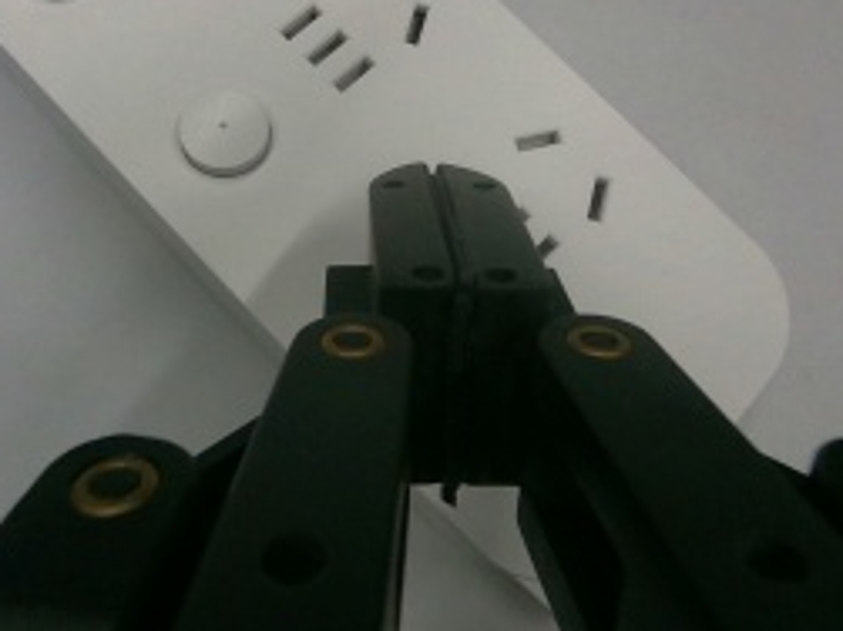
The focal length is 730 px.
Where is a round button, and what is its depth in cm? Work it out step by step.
Location: (223, 129)
Opposite edges: (179, 134), (270, 134)
Size in pixels = 270 − 179 = 91 px
Actual size ≈ 1.4 cm
Distance from the camera = focal length × actual size / size in pixels = 730 × 1.4 / 91 = 11.2 cm
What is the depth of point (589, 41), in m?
0.160
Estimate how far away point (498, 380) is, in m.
0.083
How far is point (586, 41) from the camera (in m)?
0.160
